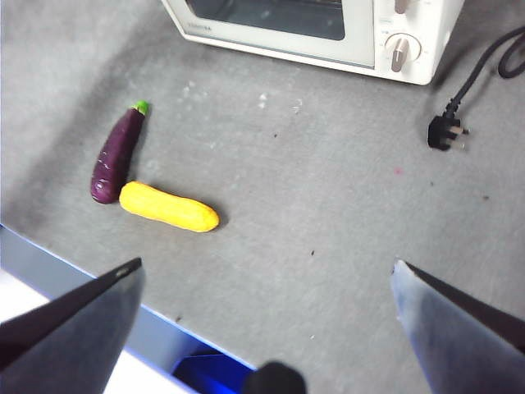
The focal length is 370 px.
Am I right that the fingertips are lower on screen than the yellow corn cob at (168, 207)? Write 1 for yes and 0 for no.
1
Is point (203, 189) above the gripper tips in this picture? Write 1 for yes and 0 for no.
1
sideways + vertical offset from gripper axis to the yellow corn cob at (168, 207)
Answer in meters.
Left by 0.117 metres; down by 0.097 metres
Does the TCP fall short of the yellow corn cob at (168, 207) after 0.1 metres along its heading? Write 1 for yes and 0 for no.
1
